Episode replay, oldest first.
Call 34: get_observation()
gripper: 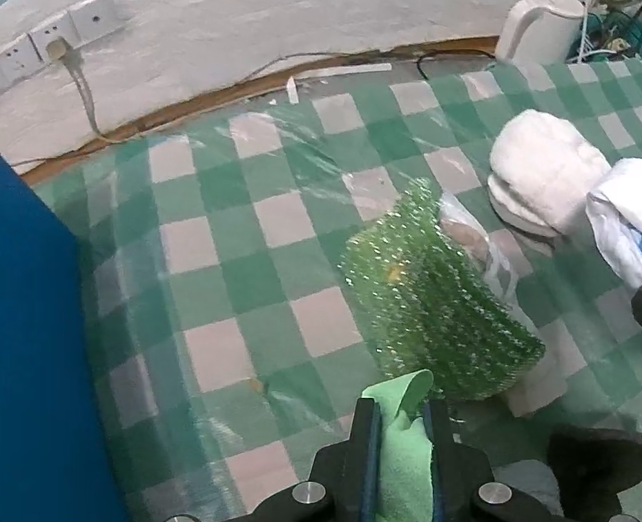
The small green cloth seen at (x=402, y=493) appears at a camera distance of 9.0 centimetres.
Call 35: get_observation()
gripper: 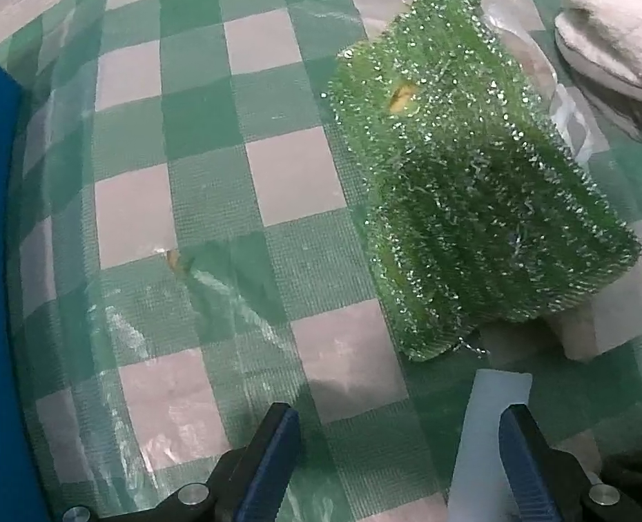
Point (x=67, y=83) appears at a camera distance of 16.4 centimetres.
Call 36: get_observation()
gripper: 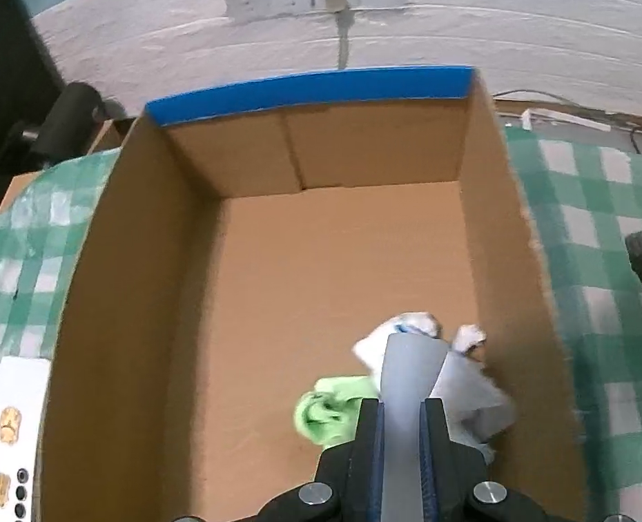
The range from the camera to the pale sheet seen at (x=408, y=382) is 11.5 centimetres.
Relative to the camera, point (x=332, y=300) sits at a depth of 28.7 centimetres.
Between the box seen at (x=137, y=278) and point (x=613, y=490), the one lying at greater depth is the box seen at (x=137, y=278).
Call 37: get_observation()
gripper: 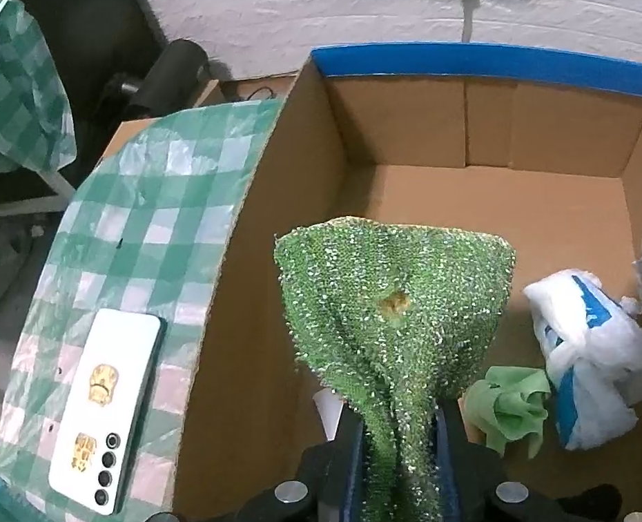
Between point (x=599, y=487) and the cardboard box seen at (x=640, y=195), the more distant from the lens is the cardboard box seen at (x=640, y=195).
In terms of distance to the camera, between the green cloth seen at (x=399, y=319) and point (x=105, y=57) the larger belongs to point (x=105, y=57).
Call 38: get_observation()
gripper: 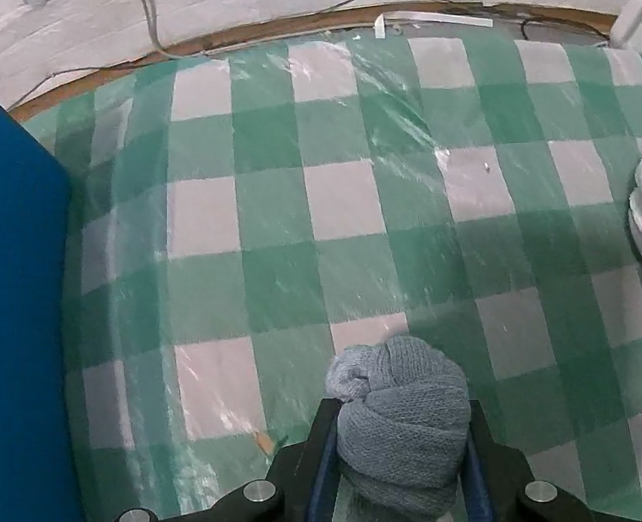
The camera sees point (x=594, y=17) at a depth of 63.9 centimetres.
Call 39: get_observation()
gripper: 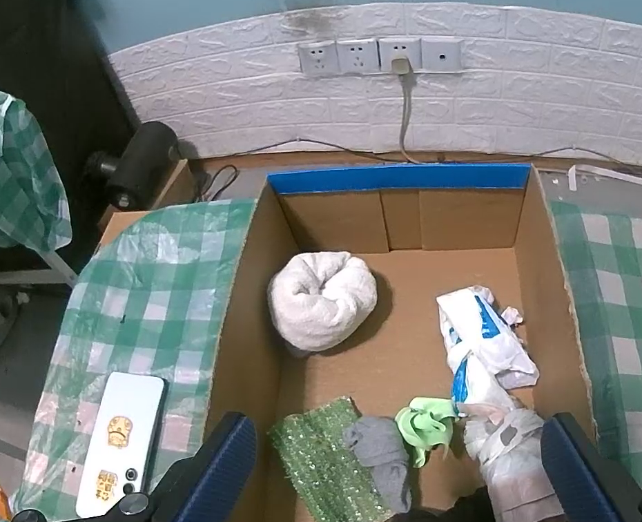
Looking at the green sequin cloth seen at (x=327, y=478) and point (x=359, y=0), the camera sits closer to the green sequin cloth seen at (x=327, y=478).
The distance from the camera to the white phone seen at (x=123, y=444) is 35.0 centimetres.
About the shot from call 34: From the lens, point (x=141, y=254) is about 23.8 centimetres away.
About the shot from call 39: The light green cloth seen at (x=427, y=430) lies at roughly 26.9 centimetres from the camera.
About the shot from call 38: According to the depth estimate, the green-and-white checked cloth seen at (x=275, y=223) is 17.1 centimetres from the camera.
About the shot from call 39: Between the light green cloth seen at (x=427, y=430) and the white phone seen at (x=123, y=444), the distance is 28.5 centimetres.
